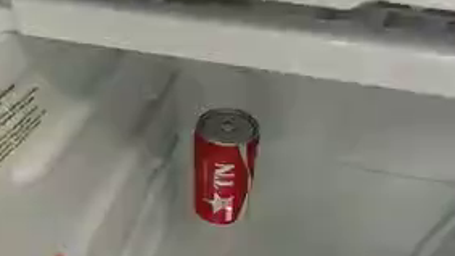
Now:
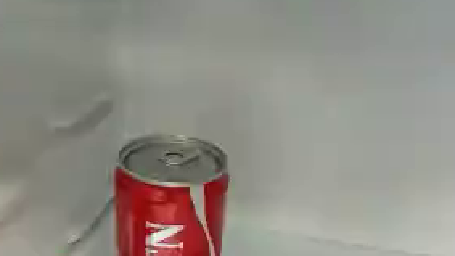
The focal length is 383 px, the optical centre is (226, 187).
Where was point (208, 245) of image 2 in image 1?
[248, 175]
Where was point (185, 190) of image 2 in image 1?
[236, 147]
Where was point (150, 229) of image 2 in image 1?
[215, 166]
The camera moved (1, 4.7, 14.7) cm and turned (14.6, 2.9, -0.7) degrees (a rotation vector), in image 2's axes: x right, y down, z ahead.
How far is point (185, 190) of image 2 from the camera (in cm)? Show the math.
Same point in image 1: (236, 147)
Lens distortion: small
Without the rotation = (236, 147) rotated by (-14.6, -2.9, 0.7) degrees = (216, 245)
Parallax in y = 245 - 190 = 55 px
Pixels from centre = 245 - 187 = 58 px
Depth = (focal length · move down - pixels from centre · move ahead) / parallax = (383 · 4.7 - 58 · 14.7) / 55 = (1800.1 - 852.6) / 55 = 947.5 / 55 = 17.2 cm
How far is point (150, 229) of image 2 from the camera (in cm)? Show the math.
Same point in image 1: (215, 166)
Lens distortion: small
Without the rotation = (215, 166) rotated by (-14.6, -2.9, 0.7) degrees = (195, 264)
Parallax in x = 195 - 150 = 45 px
Pixels from centre = 195 - 226 = -31 px
Depth = (focal length · move right - pixels from centre · move ahead) / parallax = (383 · 1 - (-31) · 14.7) / 45 = (383 - (-455.7)) / 45 = 838.7 / 45 = 18.6 cm
